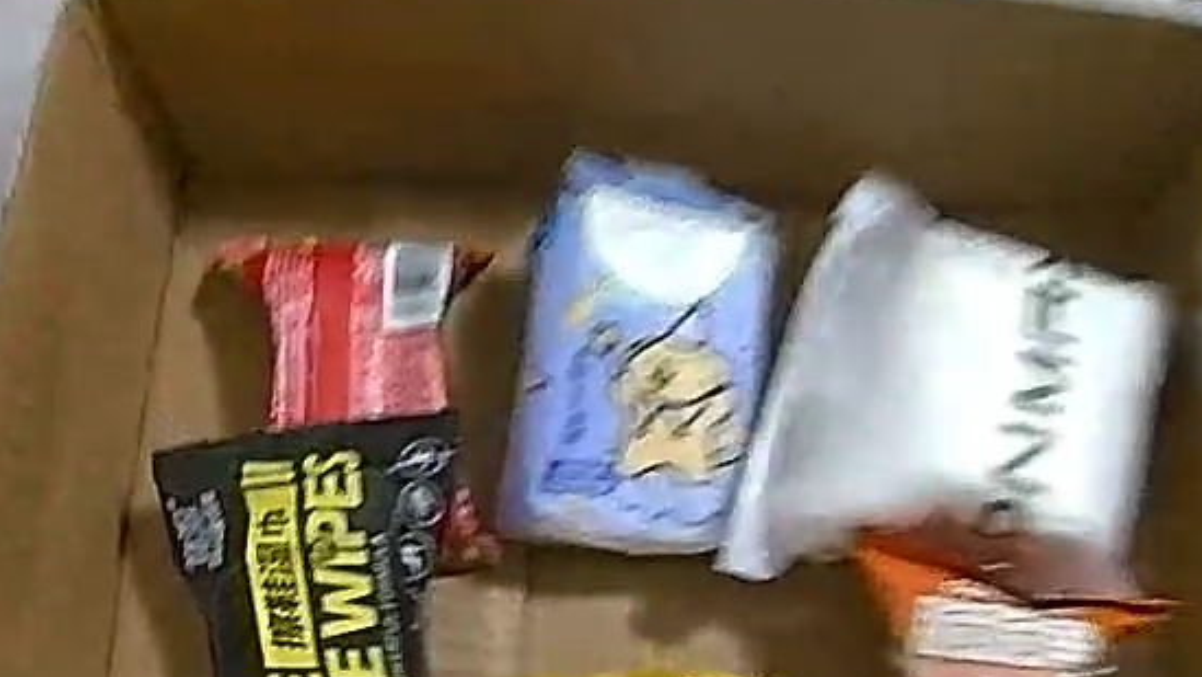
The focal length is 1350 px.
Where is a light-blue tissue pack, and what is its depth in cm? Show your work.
Location: (633, 353)
Opposite edges: (615, 552), (668, 172)
Span in the image = √((668 − 615)² + (552 − 172)²) = 384 px
Real span ≈ 10.5 cm
Distance from the camera = focal length × real span / span in the image = 1350 × 10.5 / 384 = 36.9 cm
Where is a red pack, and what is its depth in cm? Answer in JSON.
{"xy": [351, 340], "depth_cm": 36.8}
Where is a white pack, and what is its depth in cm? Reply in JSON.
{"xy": [964, 408], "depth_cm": 32.9}
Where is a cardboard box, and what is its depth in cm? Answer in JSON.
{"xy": [31, 463], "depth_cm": 31.9}
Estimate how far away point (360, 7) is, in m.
0.343
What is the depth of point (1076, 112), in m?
0.366
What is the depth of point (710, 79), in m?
0.366
